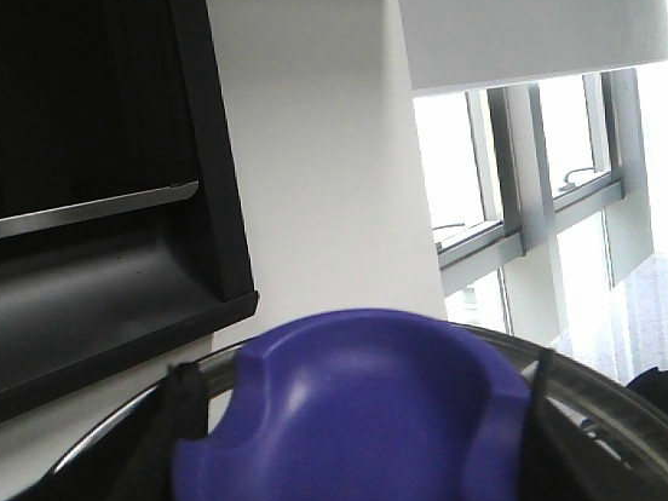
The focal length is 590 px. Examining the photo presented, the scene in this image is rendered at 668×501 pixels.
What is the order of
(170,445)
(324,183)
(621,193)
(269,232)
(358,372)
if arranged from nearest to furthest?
(170,445) → (358,372) → (269,232) → (324,183) → (621,193)

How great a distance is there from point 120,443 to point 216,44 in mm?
548

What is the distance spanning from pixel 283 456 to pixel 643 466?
103mm

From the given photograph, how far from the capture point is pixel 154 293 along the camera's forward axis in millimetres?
492

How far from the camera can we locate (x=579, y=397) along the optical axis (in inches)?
6.49

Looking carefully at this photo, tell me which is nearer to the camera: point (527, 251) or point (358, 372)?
point (358, 372)

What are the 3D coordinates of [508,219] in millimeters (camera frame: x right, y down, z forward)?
(475, -84, 1607)

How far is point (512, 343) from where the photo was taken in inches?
7.16

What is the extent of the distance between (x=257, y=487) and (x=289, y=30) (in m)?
0.612

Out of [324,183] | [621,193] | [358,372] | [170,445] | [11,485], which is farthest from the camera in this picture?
[621,193]

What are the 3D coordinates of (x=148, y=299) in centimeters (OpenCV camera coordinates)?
(-14.9, 3.9, 48.7)

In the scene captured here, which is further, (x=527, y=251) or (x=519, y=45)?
(x=527, y=251)

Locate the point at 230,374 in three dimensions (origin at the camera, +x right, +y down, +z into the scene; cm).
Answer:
(-2.3, 2.8, 13.5)

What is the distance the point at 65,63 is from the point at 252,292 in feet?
0.763

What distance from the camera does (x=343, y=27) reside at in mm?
699

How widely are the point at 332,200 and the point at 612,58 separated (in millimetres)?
1271

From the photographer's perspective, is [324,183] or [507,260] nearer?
[324,183]

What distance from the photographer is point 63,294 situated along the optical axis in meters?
0.455

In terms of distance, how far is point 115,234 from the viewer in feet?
1.621

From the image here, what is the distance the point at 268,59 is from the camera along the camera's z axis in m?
0.621

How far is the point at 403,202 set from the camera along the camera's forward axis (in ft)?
2.567

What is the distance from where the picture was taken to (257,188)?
614mm

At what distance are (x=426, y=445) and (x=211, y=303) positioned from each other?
0.425 metres
